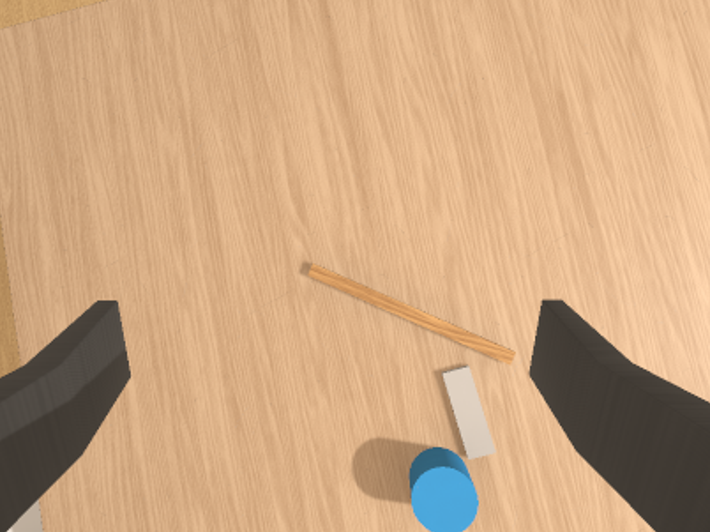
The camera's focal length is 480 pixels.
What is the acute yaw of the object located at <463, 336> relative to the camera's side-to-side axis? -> roughly 23°
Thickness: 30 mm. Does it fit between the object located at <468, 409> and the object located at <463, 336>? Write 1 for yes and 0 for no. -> 0
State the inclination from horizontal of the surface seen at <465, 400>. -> roughly 0°
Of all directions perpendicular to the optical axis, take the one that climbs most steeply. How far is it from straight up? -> roughly 86°
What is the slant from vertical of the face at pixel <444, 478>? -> roughly 89°
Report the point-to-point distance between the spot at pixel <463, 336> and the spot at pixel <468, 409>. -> roughly 58 mm
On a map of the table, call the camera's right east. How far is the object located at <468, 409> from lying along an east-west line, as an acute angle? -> roughly 74°
